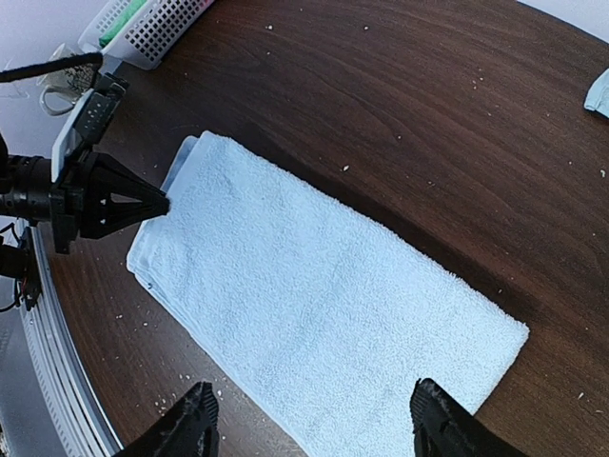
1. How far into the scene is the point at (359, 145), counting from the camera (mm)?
273 millimeters
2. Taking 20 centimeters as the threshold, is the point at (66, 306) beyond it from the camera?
yes
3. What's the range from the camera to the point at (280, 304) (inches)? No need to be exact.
10 inches
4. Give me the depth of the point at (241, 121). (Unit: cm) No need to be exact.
34 centimeters
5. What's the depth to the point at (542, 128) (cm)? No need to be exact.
21 centimeters
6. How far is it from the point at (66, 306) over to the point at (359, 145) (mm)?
478 millimeters
